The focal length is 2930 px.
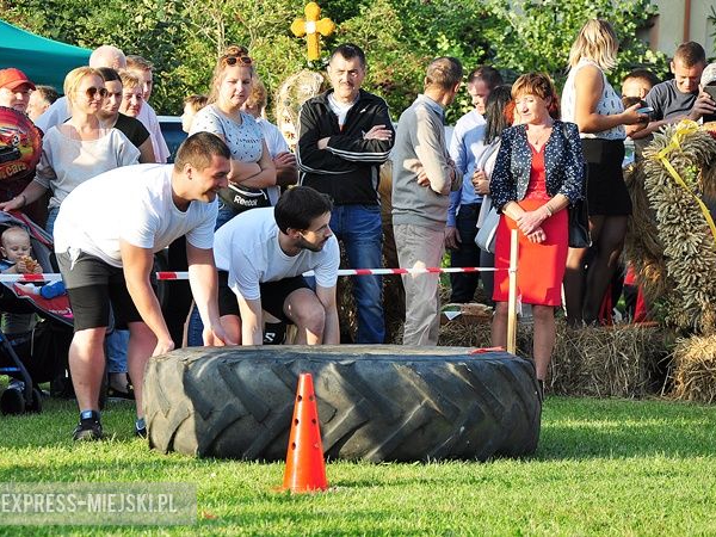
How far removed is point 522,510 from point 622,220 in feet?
35.2

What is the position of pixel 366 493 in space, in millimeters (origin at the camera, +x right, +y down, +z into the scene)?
(36, 895, 11656)

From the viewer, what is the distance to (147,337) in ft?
52.8

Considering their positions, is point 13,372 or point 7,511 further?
point 13,372

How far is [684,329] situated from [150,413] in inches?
315

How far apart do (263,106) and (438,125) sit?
4.73 feet

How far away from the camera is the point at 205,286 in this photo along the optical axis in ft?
50.6

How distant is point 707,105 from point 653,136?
37.2 inches

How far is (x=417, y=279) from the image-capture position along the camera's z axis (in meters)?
21.0

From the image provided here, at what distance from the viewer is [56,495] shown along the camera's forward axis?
37.3ft

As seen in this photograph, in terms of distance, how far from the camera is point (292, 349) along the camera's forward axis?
48.8ft

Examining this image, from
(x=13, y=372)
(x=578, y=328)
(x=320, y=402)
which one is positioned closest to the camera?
(x=320, y=402)

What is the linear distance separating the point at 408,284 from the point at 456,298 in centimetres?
240

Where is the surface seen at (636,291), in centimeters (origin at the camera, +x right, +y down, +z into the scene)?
(256, 21, 2694)

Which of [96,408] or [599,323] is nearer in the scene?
[96,408]

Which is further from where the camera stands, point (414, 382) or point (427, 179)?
point (427, 179)

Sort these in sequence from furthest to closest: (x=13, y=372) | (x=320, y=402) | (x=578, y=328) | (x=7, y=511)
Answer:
(x=578, y=328)
(x=13, y=372)
(x=320, y=402)
(x=7, y=511)

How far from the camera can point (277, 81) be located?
41.6 meters

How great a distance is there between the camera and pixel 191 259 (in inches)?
611

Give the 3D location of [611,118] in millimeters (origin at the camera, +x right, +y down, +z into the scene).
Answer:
(1807, -1067, 20874)

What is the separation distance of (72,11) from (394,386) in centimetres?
2872

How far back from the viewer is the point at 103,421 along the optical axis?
55.4 feet

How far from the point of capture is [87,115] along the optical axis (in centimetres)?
1872
